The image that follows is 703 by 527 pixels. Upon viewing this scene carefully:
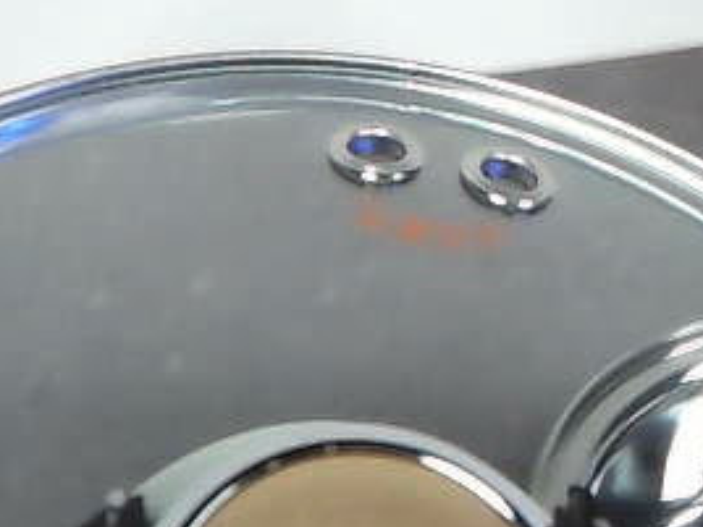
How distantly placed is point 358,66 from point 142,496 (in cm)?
9.7

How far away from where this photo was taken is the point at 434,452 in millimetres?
117

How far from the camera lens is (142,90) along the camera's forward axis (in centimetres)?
19.7

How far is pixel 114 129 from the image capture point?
19.5 centimetres

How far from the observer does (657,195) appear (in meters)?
0.202

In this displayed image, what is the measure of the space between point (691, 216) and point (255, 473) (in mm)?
114

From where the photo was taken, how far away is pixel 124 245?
0.191m

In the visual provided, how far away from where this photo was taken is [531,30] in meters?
0.885

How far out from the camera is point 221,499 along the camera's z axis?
113 millimetres

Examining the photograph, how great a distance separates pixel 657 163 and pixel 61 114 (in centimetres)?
9.9

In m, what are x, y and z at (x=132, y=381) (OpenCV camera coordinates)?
(-0.034, 0.018, 0.185)

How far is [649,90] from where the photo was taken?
869 millimetres

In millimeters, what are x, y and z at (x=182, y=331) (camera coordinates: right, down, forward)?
(-27, 11, 189)
